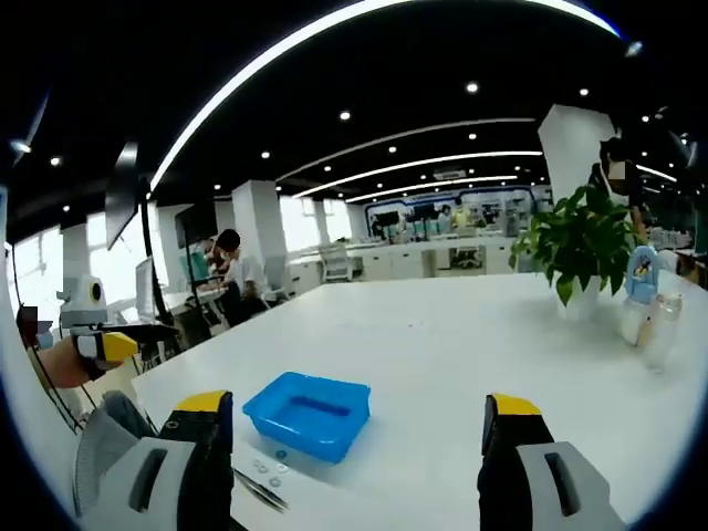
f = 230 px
> Give me the depth of pixel [479, 229].
a. 14.9 feet
b. 28.2 feet
a. 14.9 feet
> Measure the straight-line distance from pixel [387, 185] to pixel [479, 229].
a. 8.1 feet
b. 4.5 feet
a. 8.1 feet
> is pixel [387, 185] nearer to camera compared to pixel [389, 321]
a. Yes
b. No
b. No
> Out of pixel [292, 429] and pixel [531, 209], which one is the farther away?
a. pixel [531, 209]
b. pixel [292, 429]
a. pixel [531, 209]
